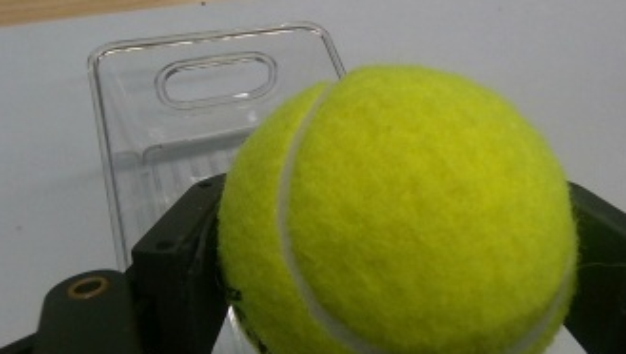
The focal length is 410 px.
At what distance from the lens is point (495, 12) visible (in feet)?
1.100

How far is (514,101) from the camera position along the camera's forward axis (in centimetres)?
29.2

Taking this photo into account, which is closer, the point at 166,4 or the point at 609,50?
the point at 166,4

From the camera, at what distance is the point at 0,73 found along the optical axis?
0.857 ft

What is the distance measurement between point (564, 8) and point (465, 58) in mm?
125

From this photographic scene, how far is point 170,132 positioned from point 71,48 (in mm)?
100

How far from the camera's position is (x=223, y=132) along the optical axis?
0.251m

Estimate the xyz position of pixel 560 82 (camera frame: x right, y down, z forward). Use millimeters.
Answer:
(190, -72, 307)

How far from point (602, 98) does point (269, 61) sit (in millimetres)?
263

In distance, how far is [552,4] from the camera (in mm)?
350

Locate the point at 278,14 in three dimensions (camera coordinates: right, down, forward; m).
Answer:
(-0.024, -0.118, 0.307)

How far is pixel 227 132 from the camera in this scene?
0.252m

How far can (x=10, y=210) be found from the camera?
223 millimetres

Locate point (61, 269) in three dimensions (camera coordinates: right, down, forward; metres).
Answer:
(-0.124, 0.046, 0.210)

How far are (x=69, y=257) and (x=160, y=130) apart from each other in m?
0.080

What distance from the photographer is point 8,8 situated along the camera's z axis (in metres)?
0.288

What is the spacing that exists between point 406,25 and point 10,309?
0.301 metres

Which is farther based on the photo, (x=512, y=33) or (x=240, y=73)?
(x=512, y=33)

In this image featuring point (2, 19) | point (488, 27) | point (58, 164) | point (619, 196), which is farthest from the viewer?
point (488, 27)

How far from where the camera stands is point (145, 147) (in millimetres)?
236

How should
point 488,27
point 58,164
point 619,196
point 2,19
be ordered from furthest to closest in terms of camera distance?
point 488,27, point 2,19, point 619,196, point 58,164

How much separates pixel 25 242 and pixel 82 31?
0.473 ft

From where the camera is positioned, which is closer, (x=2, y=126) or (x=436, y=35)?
(x=2, y=126)
